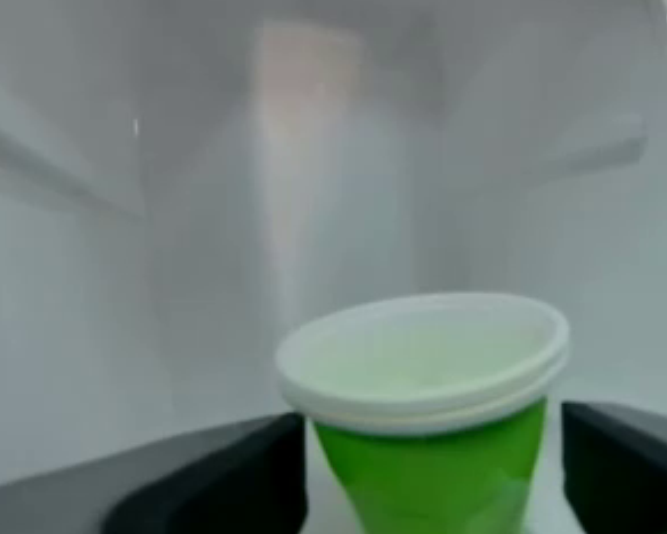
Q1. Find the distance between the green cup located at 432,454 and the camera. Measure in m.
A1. 0.056 meters

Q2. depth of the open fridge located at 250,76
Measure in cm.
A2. 18.6 centimeters

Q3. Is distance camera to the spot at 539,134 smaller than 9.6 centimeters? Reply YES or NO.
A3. NO

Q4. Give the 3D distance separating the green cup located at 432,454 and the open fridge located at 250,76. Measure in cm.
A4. 20.2 centimeters

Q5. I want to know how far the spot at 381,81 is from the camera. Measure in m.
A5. 0.208 meters

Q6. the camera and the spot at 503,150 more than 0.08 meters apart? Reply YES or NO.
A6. YES

